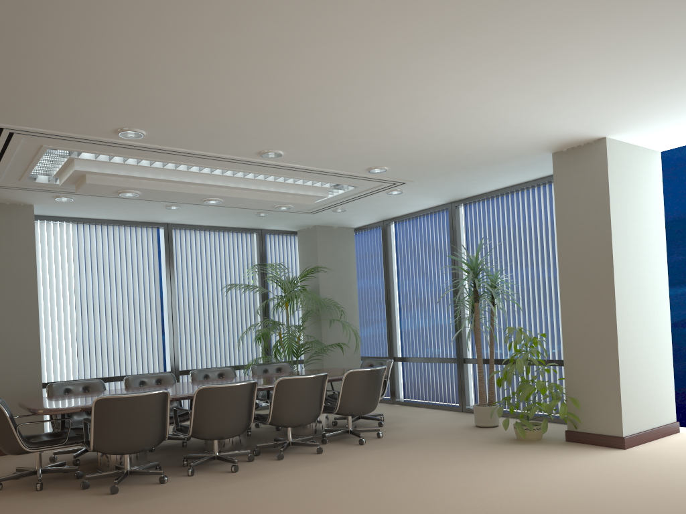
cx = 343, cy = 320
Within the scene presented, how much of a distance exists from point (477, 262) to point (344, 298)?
11.6 ft

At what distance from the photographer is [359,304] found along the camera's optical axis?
10.6 meters

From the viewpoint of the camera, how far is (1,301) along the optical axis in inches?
279

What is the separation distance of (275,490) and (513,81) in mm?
3678

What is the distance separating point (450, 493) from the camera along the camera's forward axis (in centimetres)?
455

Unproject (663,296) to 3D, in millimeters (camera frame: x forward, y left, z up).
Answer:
(6307, -3422, 245)

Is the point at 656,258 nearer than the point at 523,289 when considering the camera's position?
Yes

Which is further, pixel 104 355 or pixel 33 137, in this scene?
pixel 104 355

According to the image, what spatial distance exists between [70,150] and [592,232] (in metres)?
5.01

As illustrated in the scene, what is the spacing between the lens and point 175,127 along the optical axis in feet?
16.0

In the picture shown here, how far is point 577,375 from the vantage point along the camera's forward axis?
240 inches

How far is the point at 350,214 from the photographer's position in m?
9.08

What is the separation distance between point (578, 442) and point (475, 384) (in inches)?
97.7

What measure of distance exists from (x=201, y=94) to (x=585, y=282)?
4.08 metres

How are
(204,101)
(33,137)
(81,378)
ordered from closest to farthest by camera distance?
1. (204,101)
2. (33,137)
3. (81,378)

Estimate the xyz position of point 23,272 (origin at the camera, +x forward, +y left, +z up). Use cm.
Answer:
(725, 392, 59)

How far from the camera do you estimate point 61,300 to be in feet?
26.9

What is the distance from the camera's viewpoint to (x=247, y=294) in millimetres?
9901

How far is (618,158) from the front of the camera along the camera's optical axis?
19.2ft

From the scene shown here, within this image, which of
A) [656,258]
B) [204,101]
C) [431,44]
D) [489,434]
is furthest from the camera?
[489,434]

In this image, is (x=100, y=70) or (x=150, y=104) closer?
(x=100, y=70)

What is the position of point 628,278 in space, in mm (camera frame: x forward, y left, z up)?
(5896, -2852, 410)

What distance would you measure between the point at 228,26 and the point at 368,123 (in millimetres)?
1915
